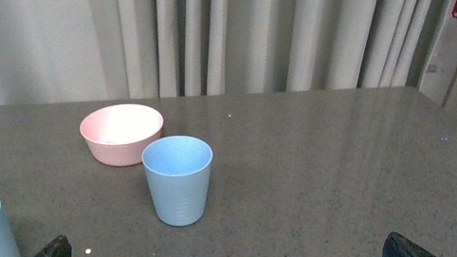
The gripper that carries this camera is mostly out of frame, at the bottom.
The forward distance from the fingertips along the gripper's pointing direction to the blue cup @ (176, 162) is 312 millimeters.
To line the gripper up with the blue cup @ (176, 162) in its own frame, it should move 30 millimeters left and 158 millimeters down.
